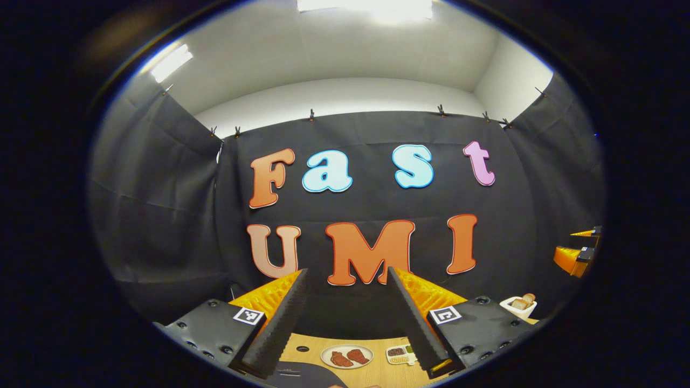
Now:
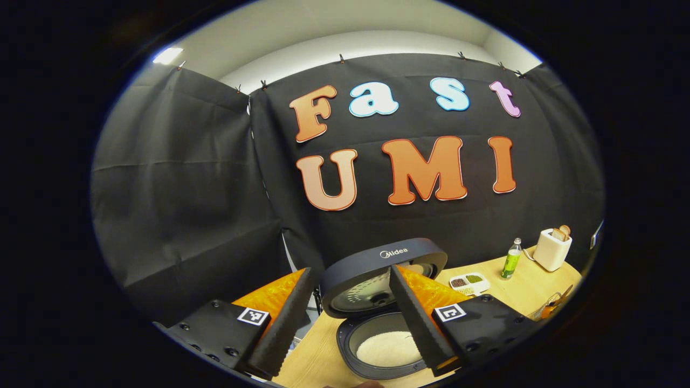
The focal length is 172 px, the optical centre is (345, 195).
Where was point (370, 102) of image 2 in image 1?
[323, 175]
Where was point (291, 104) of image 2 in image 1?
[252, 164]
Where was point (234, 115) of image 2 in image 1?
[202, 160]
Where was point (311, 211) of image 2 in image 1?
[258, 274]
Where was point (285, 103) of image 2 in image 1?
[248, 160]
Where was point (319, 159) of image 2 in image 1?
[266, 230]
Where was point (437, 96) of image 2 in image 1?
[398, 170]
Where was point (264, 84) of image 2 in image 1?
[237, 131]
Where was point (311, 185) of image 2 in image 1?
[258, 251]
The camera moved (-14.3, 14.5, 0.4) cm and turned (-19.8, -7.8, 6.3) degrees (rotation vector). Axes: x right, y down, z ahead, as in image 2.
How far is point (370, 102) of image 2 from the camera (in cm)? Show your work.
Match in image 1: (323, 175)
Lens distortion: too large to triangulate
Depth by eye: about 72.1 cm
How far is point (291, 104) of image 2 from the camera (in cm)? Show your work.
Match in image 1: (252, 164)
Lens distortion: too large to triangulate
Depth by eye: about 86.5 cm
